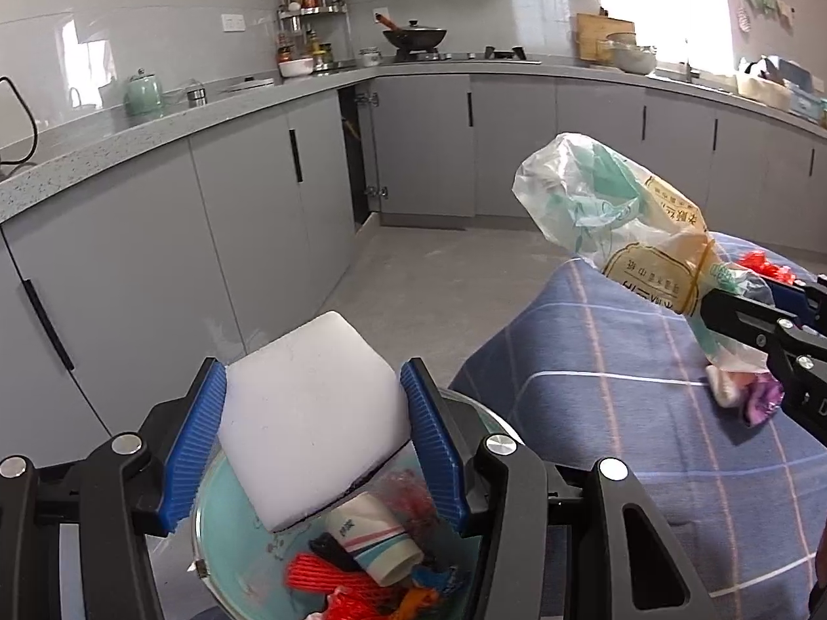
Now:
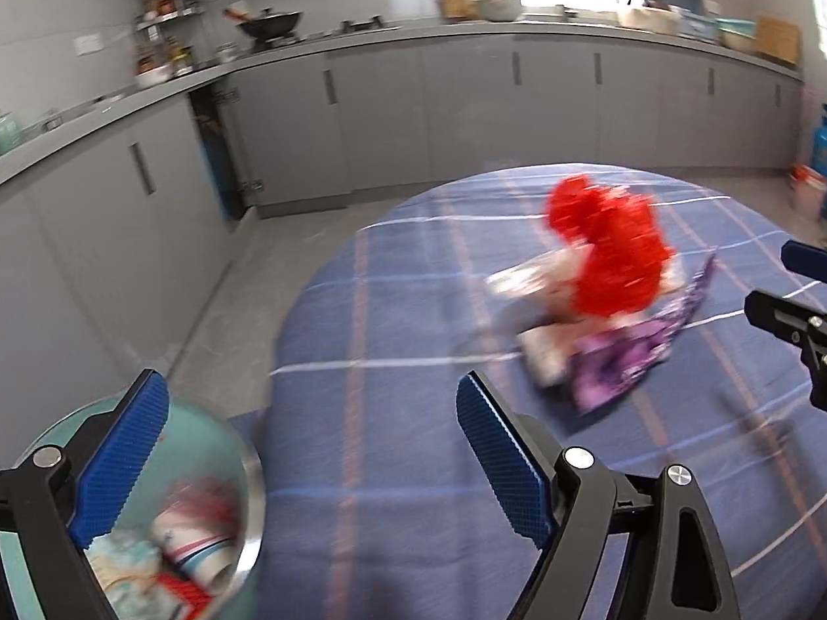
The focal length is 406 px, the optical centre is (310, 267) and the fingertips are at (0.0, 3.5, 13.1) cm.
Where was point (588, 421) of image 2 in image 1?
[747, 437]
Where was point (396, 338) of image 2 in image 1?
[623, 359]
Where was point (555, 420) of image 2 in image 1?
[725, 434]
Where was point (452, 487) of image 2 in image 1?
[679, 473]
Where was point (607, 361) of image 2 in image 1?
[762, 393]
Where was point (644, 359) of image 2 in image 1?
[779, 396]
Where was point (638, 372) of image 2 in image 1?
[775, 406]
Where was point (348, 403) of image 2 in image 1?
[604, 406]
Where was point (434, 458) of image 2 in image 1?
[665, 451]
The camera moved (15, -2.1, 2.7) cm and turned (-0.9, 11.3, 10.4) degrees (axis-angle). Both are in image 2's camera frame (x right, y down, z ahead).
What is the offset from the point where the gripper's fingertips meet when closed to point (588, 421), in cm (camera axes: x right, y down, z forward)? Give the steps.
Match in image 1: (747, 437)
Lens distortion: too large to triangulate
Depth ≈ 17.8 cm
Right of the camera ≈ 15.8 cm
Down from the camera ≈ 8.8 cm
From the fingertips = (right, down, depth) - fingertips = (15.8, 8.8, 17.8) - (0.0, 3.5, 13.1) = (15.8, 5.3, 4.7) cm
Between the fingers? no
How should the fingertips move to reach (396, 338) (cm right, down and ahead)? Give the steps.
Match in image 1: (623, 359)
Lens distortion: too large to triangulate
Depth ≈ 26.8 cm
Right of the camera ≈ 5.8 cm
Down from the camera ≈ 4.9 cm
From the fingertips = (right, down, depth) - fingertips = (5.8, 4.9, 26.8) - (0.0, 3.5, 13.1) = (5.8, 1.4, 13.7) cm
Between the fingers? no
